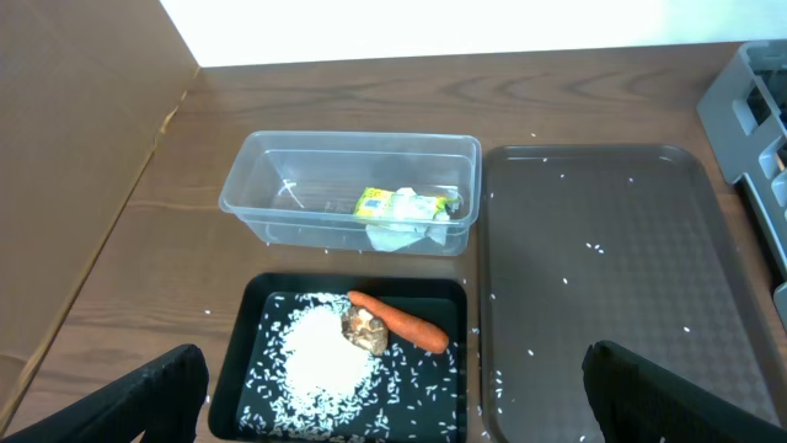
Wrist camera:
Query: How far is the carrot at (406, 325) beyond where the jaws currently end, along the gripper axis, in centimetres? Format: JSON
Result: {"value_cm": 28.8}
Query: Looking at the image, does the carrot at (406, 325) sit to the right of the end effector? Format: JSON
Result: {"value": true}
